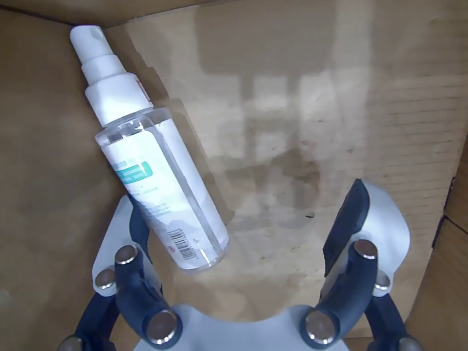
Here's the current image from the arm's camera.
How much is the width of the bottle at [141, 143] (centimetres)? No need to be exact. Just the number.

4

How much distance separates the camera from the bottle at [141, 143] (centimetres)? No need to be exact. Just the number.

11

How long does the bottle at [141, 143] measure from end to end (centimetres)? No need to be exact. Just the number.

15

